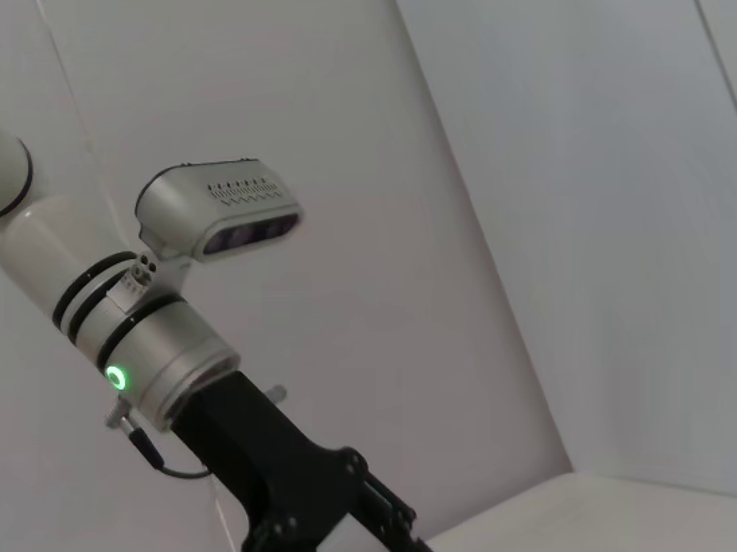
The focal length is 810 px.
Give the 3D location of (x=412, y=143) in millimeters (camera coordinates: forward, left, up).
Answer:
(994, -54, 163)

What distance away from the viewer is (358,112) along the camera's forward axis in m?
0.974

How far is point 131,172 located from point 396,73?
1.111 feet

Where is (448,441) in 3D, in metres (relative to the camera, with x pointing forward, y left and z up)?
(0.969, -0.095, -0.196)

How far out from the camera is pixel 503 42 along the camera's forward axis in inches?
31.75

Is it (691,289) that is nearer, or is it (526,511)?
(691,289)

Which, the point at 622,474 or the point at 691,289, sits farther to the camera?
the point at 622,474

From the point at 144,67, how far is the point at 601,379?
0.589 m

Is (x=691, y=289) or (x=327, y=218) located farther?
(x=327, y=218)

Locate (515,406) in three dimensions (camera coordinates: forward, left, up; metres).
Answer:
(1.004, -0.182, -0.161)

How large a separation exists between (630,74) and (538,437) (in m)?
0.508

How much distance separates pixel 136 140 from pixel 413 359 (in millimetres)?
398

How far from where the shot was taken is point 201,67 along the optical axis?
91.5 centimetres

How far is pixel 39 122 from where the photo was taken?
85.1 centimetres

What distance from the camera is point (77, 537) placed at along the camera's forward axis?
82.6cm

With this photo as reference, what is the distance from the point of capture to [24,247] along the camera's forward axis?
1.529ft

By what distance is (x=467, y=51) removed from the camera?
883 mm

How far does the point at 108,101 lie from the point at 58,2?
0.114 metres

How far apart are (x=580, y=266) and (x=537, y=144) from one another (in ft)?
0.422

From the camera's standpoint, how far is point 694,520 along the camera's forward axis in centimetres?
69.1

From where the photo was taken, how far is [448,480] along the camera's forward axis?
96.4 centimetres
